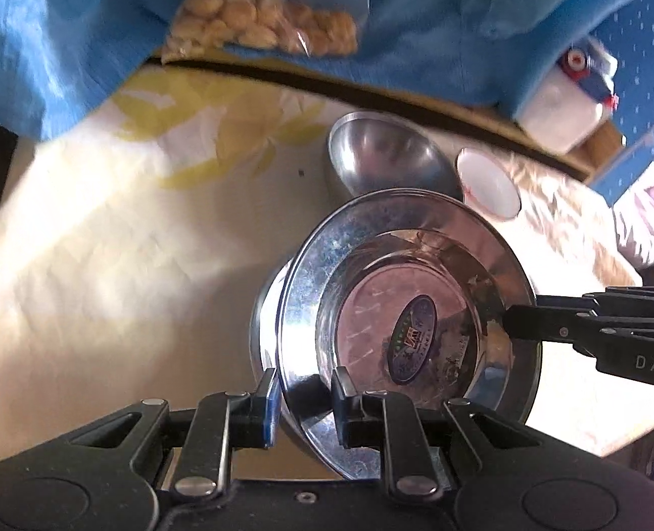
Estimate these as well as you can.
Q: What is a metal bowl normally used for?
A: It is normally used for holding, mixing or serving food.
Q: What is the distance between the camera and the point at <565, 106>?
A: The point at <565, 106> sits about 340 mm away.
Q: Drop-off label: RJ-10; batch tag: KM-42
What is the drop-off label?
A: The drop-off label is RJ-10.
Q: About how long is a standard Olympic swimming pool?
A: A standard Olympic swimming pool is 50 metres long.
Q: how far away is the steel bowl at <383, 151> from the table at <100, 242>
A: Around 237 mm.
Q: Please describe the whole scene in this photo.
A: Shiny metal dishes sit on a pale, glossy covering with a yellow floral print, and black gripper parts reach in from the bottom and right. Along the top there is blue cloth and a clear bag of round, tan pieces that look like food.
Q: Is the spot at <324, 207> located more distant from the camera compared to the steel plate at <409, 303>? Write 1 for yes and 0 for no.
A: 1
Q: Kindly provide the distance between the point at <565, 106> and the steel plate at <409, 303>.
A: Around 339 mm.
